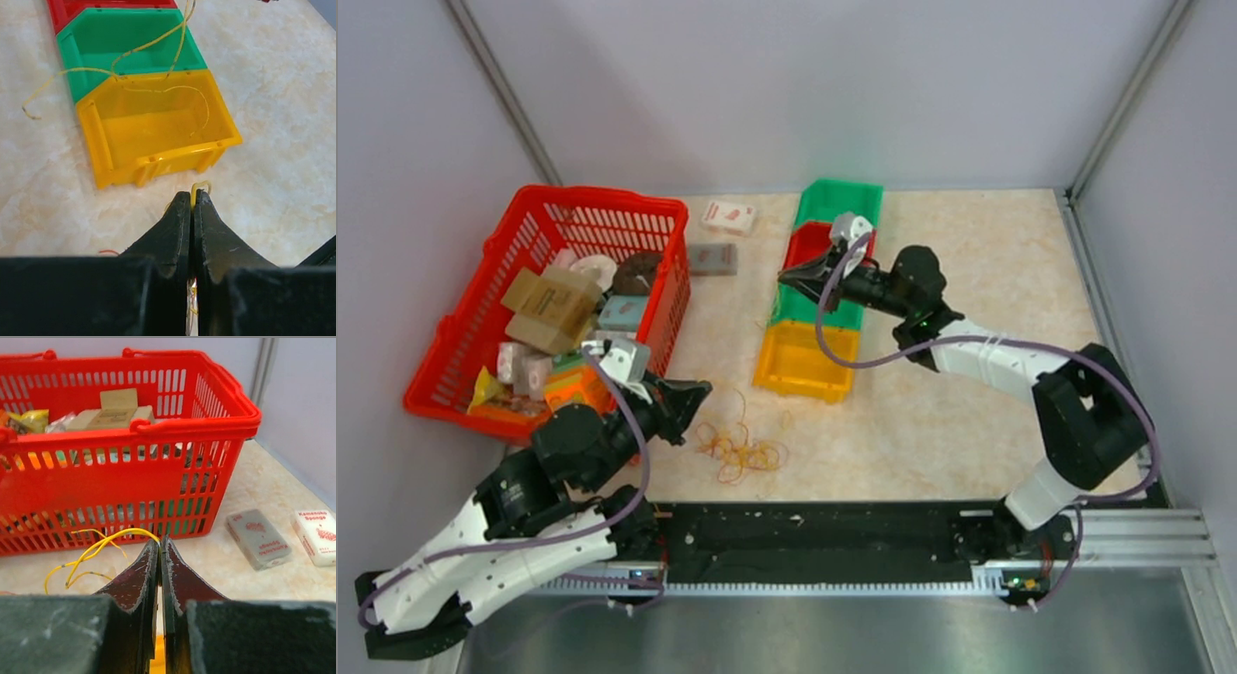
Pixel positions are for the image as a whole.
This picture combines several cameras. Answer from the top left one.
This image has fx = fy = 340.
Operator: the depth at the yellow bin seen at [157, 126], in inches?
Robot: 19.2 in
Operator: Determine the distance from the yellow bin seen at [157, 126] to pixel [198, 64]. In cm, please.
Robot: 10.5 cm
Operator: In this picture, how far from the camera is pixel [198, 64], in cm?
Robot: 46.1 cm
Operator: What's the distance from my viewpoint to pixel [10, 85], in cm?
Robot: 46.0 cm
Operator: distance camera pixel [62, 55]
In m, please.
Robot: 0.467 m
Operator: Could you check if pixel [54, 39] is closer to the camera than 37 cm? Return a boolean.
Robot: false
